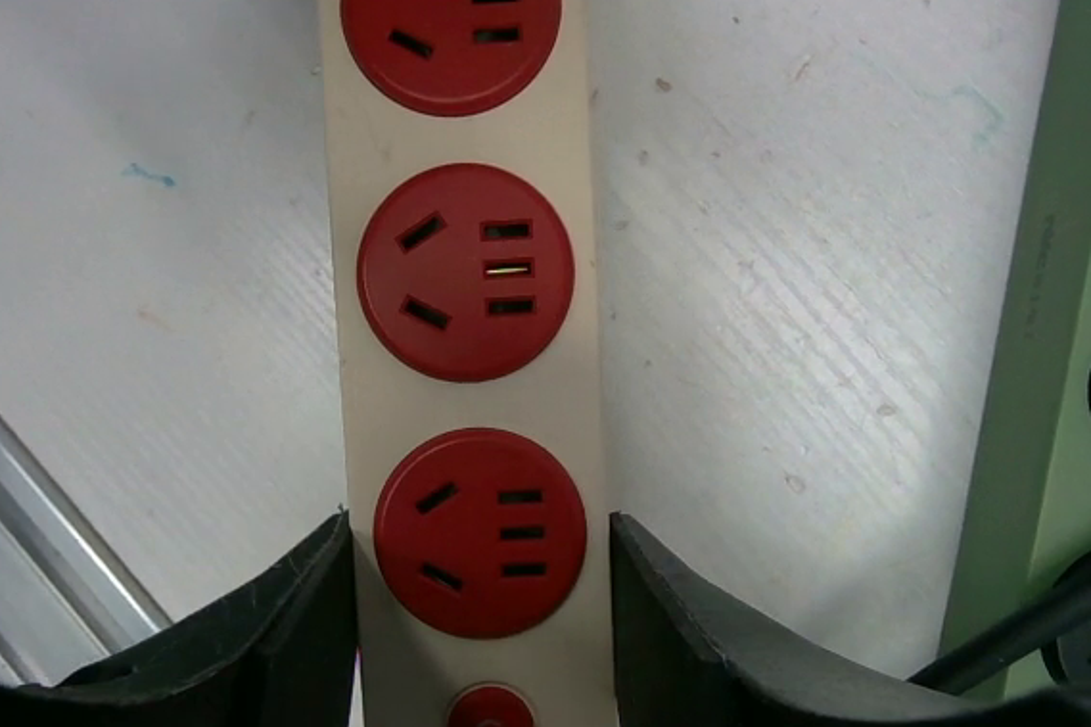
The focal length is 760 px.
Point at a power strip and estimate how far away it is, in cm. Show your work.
Location: (468, 355)
Edge pixels: (345, 432), (600, 422)
Span in the image = √((600 − 345)² + (432 − 422)²) = 255 px
True span ≈ 4.3 cm
Depth = focal length × true span ÷ span in the image = 760 × 4.3 ÷ 255 = 12.8 cm
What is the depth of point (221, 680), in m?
0.070
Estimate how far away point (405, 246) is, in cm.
12.4
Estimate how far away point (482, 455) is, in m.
0.126
